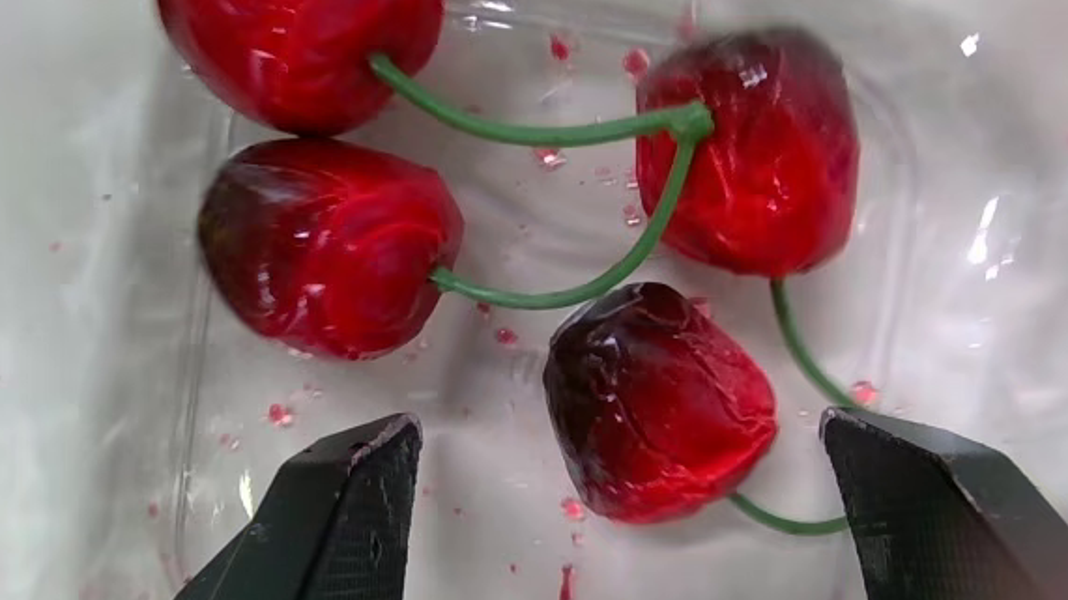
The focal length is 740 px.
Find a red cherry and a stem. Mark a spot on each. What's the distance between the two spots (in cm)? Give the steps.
Red cherry: at (767, 204), depth ≈ 8.2 cm
Stem: at (479, 290), depth ≈ 9.8 cm
Offset across the image ≈ 3.5 cm
Depth offset = 9.8 − 8.2 = 1.6 cm
Distance = √(offset across the image² + depth offset²) = √(3.5² + 1.6²) = 3.8 cm
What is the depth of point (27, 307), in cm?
10.6
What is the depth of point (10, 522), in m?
0.109
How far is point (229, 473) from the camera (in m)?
0.109
